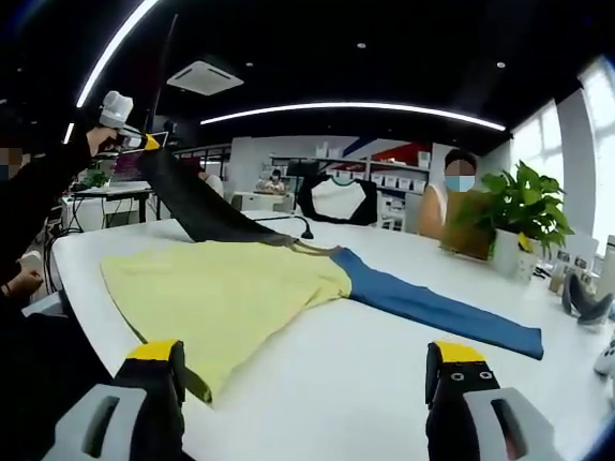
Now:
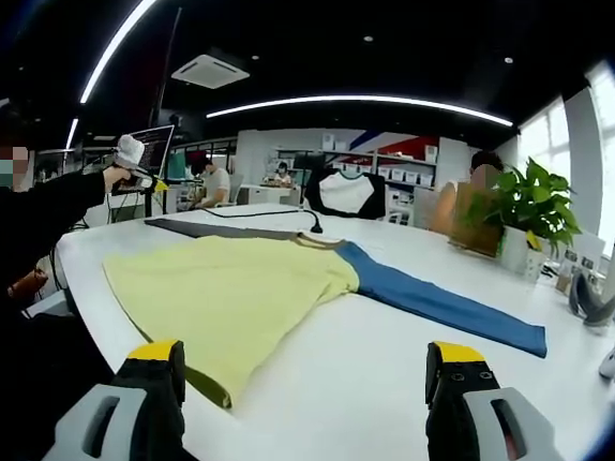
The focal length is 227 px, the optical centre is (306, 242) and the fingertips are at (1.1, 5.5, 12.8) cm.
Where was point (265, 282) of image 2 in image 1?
[256, 286]
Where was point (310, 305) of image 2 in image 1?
[298, 308]
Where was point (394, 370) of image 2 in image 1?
[386, 373]
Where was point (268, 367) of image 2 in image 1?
[254, 365]
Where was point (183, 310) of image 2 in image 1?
[177, 311]
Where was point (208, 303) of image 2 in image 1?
[201, 305]
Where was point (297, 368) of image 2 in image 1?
[282, 367]
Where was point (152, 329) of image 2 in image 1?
[147, 330]
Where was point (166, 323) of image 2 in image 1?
[161, 324]
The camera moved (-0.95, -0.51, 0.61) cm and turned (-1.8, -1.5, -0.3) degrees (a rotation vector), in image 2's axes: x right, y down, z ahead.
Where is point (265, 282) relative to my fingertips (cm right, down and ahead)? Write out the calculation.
Match in image 1: (256, 286)
Lens distortion: small
Without the rotation = (256, 286) rotated by (1.8, 1.5, 0.3) degrees = (262, 278)
Disparity in y = 278 − 282 = -4 px, too small to triangulate
Estimated depth ≈ 30.0 cm
Right of the camera = (x − centre x) × depth / focal length = (265 − 306) × 30.0 / 227 = -5.4 cm
Down from the camera = (y − centre y) × depth / focal length = (282 − 242) × 30.0 / 227 = 5.3 cm
From the fingertips = (right, down, depth) − fingertips = (-5.4, 5.3, 30.0) − (1.1, 5.5, 12.8) = (-6.5, -0.2, 17.2) cm
Between the fingers? no
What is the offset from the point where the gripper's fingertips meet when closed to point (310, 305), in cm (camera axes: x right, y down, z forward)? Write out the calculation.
Match in image 1: (298, 308)
Lens distortion: small
Without the rotation = (298, 308) rotated by (1.8, 1.5, 0.3) degrees = (304, 300)
Disparity in x = 304 − 310 = -6 px, too small to triangulate
Estimated depth ≈ 25.0 cm
Right of the camera ≈ 0.5 cm
Down from the camera ≈ 7.1 cm
From the fingertips = (right, down, depth) − fingertips = (0.5, 7.1, 25.0) − (1.1, 5.5, 12.8) = (-0.6, 1.6, 12.2) cm
Between the fingers? no
